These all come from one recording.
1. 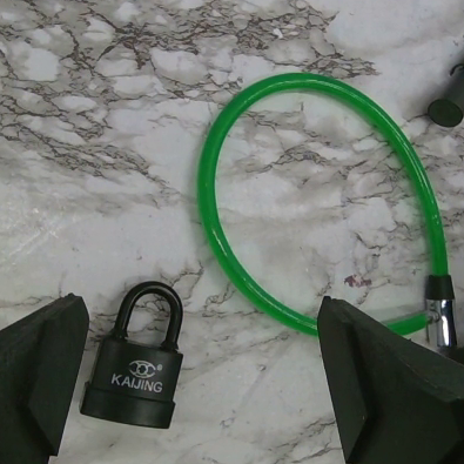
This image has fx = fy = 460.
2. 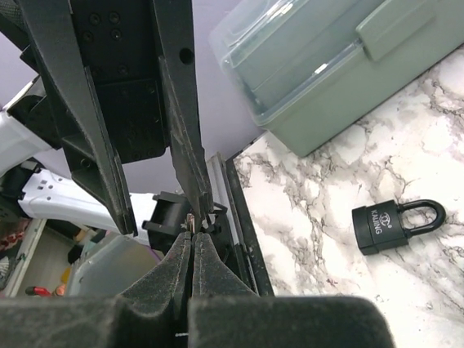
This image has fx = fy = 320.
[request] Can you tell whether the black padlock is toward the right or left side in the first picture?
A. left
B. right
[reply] A
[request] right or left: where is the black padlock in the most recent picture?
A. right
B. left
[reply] A
